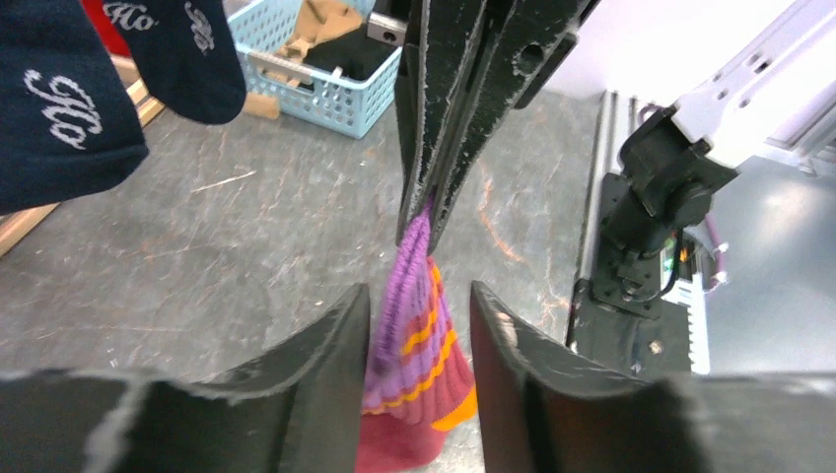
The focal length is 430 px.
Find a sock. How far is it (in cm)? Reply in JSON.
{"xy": [175, 33], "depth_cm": 25.3}
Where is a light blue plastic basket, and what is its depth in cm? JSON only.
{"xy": [343, 105], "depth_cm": 49.3}
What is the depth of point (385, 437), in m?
0.305
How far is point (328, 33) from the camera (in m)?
0.629
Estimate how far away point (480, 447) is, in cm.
33.1
